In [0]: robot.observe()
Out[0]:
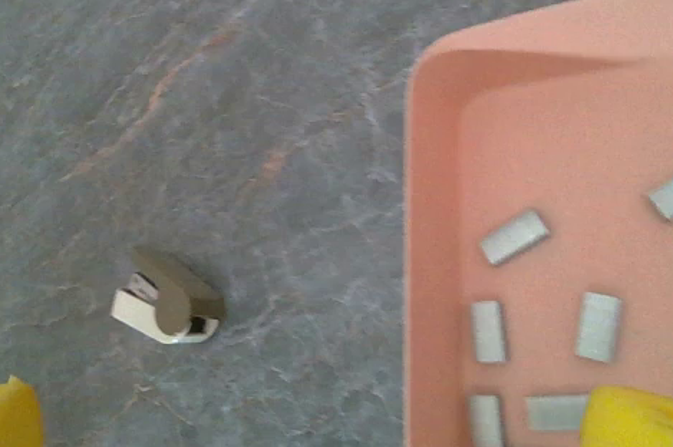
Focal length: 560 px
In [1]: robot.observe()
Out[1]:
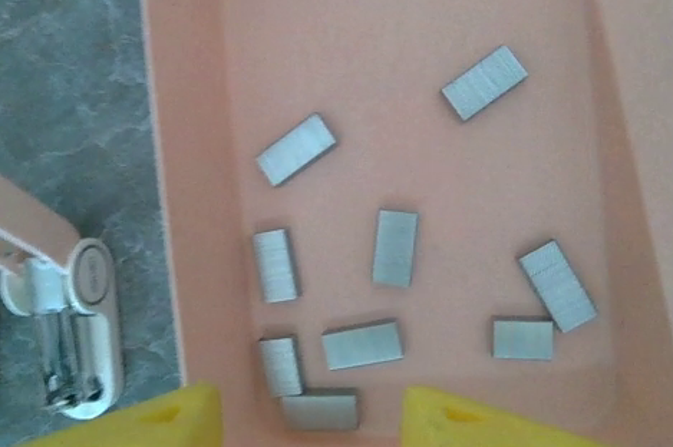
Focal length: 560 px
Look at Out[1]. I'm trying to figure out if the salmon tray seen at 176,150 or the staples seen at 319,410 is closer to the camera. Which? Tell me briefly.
The salmon tray, by the look of it.
